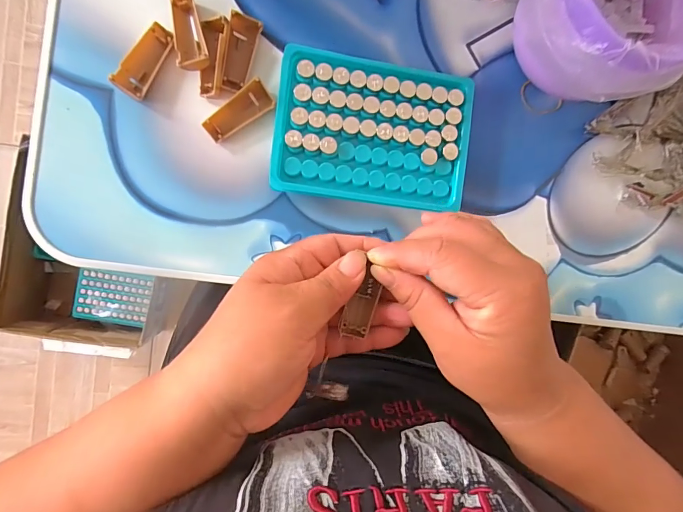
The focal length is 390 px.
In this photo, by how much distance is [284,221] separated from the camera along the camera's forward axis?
27.7 centimetres

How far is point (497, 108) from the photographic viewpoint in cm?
29.9

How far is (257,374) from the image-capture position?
0.565 feet

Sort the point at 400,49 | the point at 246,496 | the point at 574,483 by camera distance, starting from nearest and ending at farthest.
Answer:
the point at 246,496, the point at 574,483, the point at 400,49

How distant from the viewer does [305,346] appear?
0.186m

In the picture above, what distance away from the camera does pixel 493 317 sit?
18.4cm

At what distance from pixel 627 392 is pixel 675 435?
8.1 centimetres

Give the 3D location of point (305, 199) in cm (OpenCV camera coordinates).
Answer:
(-2.6, -4.0, 28.0)

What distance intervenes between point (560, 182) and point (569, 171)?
0.038ft

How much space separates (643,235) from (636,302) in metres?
0.054

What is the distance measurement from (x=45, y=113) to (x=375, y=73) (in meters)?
0.217

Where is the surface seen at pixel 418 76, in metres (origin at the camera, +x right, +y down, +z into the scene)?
(0.053, -0.123, 0.267)

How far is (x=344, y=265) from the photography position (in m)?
0.218

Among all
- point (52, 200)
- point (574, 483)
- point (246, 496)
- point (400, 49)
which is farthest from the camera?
point (400, 49)

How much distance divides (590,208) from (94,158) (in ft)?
1.197

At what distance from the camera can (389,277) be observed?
213 mm

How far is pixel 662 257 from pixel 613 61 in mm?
185

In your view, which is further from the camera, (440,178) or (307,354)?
(440,178)

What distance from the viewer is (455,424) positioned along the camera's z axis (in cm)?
24.1

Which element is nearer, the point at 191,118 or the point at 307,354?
the point at 307,354

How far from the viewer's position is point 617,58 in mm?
216

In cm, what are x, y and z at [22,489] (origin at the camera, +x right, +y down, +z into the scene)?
(-14.0, 10.3, 17.1)
